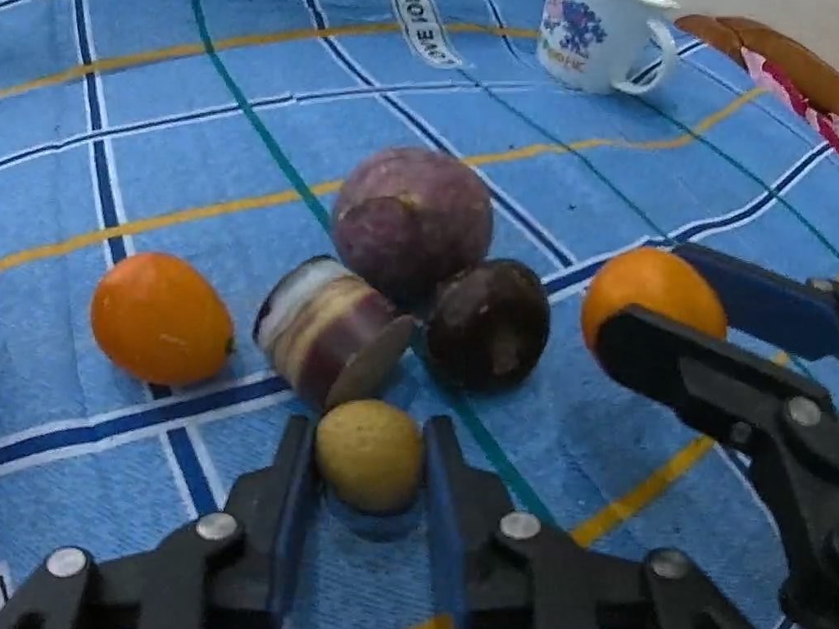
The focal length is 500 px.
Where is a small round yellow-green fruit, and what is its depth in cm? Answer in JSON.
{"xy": [369, 454], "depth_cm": 10.7}
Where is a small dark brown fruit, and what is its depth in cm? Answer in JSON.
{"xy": [487, 322], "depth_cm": 13.0}
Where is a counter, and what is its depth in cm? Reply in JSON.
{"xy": [56, 138], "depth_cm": 20.5}
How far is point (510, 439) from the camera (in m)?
0.137
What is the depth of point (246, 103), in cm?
23.9
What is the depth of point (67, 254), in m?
0.159
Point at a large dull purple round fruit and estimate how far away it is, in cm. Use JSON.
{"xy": [413, 219], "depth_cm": 13.3}
